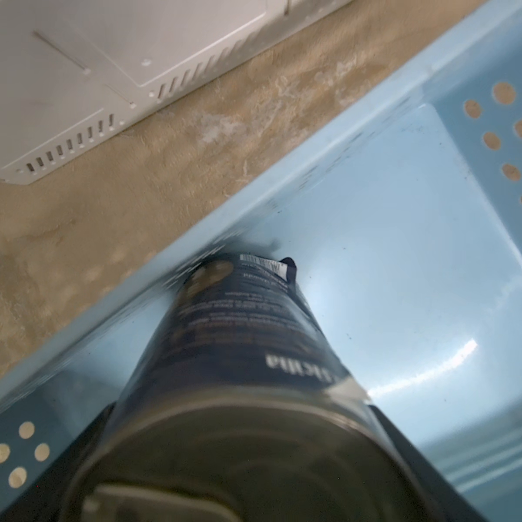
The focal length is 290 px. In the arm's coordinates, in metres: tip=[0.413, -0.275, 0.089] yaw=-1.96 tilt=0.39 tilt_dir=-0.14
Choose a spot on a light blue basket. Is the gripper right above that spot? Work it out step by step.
Light blue basket: at (462, 325)
Spot straight below the gripper: (258, 337)
Error right in the picture ≈ 0.105 m
Error up in the picture ≈ 0.010 m
Picture right, in the arm's axes = (cos(yaw), sin(yaw)) = (cos(-1.96), sin(-1.96)) = (-0.379, -0.925)
Picture up, in the arm's axes = (-sin(yaw), cos(yaw)) = (0.925, -0.379)
Move = error right × picture right + error up × picture up = 0.105 × (-0.379, -0.925) + 0.010 × (0.925, -0.379) = (-0.031, -0.101) m
Target = tip + move = (0.413, -0.275) + (-0.031, -0.101) = (0.382, -0.376) m
Length of the move = √((-0.031)² + (-0.101)²) = 0.106 m
Lined up (within 0.02 m)? 0.106 ≥ 0.02, so no
